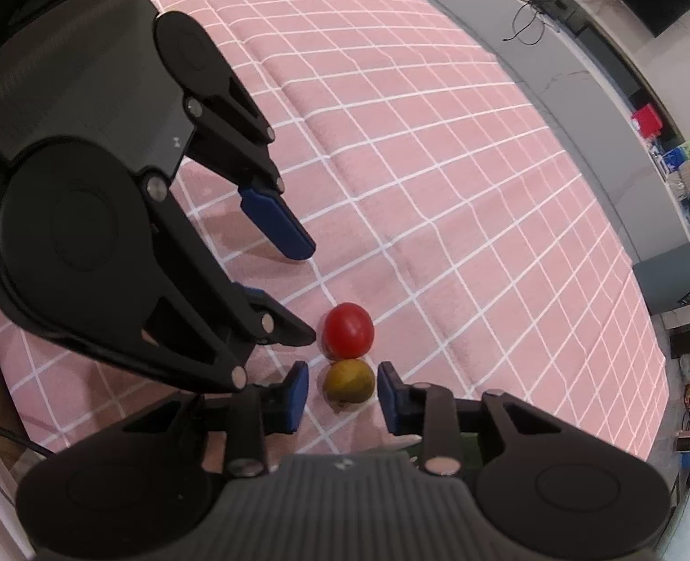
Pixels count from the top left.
The distance from the camera to the point at 126,63 is 2.6 inches.
Between the point at 419,178 and the point at 439,341, the one that comes first in depth is the point at 439,341.
Seen from the camera, the point at 409,133 lies at a depth of 10.3 inches.
In camera coordinates, the point at 216,72 has a depth of 4.3 inches.
The straight-line distance between the point at 191,68 and the point at 419,178 is 7.5 inches.
In this image, the depth of the point at 191,68 is roughly 3.8 inches.
Looking through the camera, the point at 437,20 is about 14.4 inches away.
